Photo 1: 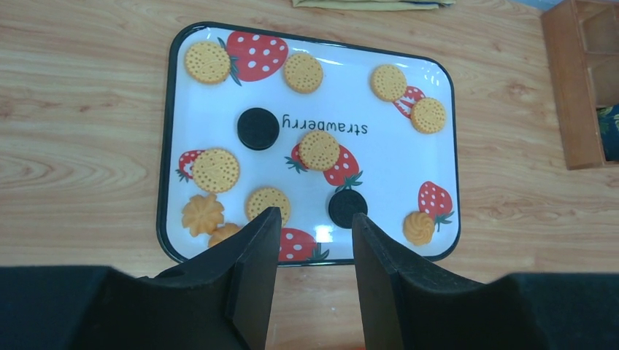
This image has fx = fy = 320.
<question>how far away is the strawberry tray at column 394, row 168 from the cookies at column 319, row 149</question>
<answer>0.103 m</answer>
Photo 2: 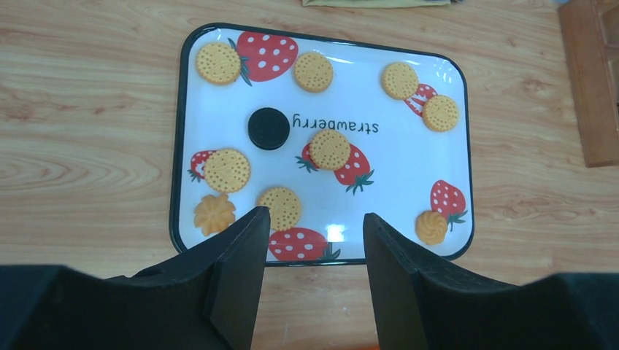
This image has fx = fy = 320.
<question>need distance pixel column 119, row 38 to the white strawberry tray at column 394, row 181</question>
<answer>0.350 m</answer>
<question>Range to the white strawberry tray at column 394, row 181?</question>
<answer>0.389 m</answer>
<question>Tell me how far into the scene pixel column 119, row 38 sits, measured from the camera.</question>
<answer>0.336 m</answer>
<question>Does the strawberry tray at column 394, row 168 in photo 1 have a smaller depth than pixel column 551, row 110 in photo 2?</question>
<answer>Yep</answer>
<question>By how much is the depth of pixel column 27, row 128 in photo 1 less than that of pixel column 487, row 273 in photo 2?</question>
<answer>0.108 m</answer>
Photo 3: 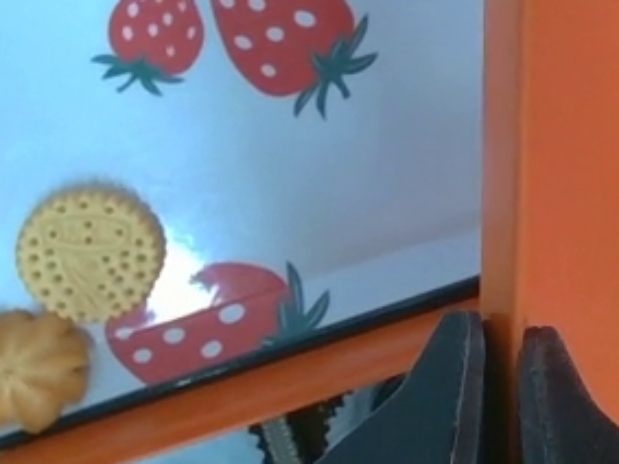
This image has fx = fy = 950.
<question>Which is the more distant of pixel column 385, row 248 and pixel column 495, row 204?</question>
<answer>Pixel column 385, row 248</answer>
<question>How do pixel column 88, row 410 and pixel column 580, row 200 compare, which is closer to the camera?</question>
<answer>Pixel column 580, row 200</answer>
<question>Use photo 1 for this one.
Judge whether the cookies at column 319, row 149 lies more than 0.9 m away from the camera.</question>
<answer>Nope</answer>
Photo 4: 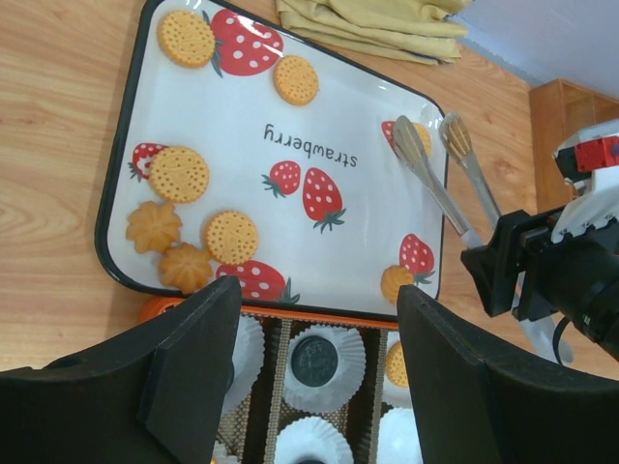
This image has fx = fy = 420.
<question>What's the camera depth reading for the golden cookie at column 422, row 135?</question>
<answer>0.487 m</answer>
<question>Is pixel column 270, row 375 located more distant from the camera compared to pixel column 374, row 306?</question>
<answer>Nope</answer>
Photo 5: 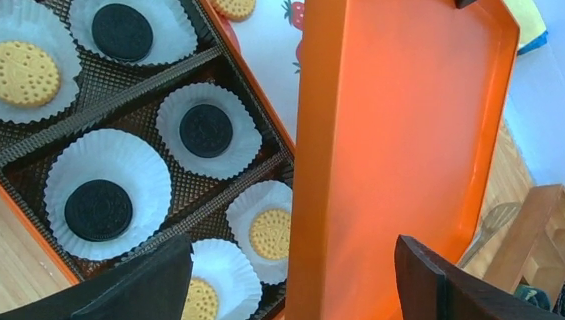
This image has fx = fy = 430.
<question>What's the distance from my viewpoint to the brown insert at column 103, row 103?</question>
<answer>0.317 m</answer>
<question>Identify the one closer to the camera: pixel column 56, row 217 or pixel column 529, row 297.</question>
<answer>Pixel column 56, row 217</answer>
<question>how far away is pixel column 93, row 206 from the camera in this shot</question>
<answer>0.329 m</answer>
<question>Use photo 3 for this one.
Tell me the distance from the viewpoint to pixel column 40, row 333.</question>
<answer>0.358 m</answer>
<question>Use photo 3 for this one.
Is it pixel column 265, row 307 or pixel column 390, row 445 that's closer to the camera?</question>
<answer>Pixel column 390, row 445</answer>
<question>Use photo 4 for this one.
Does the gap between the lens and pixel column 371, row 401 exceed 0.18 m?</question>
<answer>Yep</answer>
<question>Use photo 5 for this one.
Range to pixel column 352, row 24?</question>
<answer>0.160 m</answer>
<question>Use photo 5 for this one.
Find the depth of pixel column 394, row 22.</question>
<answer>0.191 m</answer>
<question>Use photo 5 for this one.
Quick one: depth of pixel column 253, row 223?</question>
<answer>0.399 m</answer>
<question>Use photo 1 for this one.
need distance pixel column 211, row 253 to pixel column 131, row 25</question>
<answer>0.353 m</answer>
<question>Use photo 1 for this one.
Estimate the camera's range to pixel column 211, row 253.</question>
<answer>0.091 m</answer>
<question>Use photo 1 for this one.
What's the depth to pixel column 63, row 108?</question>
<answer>0.310 m</answer>
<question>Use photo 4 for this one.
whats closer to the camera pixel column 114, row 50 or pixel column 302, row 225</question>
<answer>Pixel column 114, row 50</answer>
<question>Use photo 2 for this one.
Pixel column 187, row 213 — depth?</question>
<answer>0.328 m</answer>
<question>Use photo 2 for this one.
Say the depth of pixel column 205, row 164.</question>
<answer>0.335 m</answer>
